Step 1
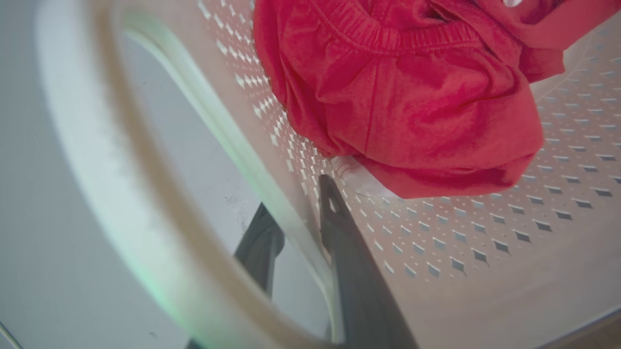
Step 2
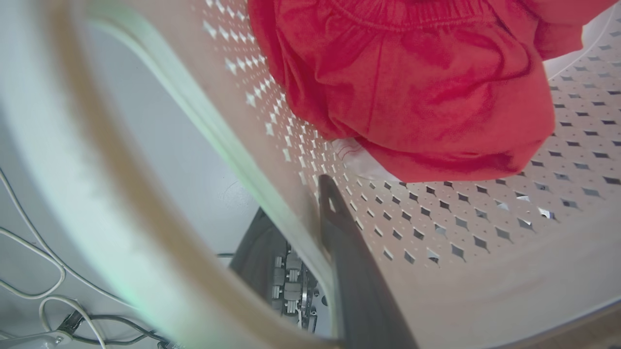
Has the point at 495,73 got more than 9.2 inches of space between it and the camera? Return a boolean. false
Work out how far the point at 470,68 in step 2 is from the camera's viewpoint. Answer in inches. 5.1 inches
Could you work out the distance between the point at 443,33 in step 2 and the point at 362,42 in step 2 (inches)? 1.8 inches
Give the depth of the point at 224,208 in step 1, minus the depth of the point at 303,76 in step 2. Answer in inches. 6.3 inches
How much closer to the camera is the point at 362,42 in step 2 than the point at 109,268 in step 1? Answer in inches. 8.5 inches
